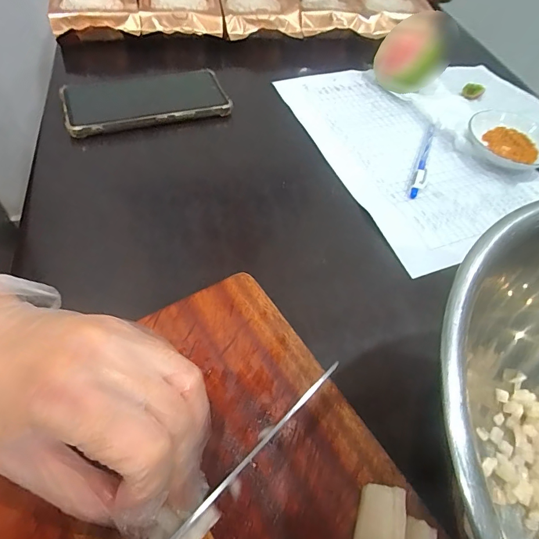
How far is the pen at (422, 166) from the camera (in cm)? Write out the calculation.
Edge pixels: (431, 124), (412, 199)
Actual size across the view ≈ 7.7 cm
Size in the image = √((431 - 412)² + (199 - 124)²) = 77 px
Focal length ≈ 380 px
Distance from the camera = focal length · actual size / size in the image = 380 · 7.7 / 77 = 38.0 cm
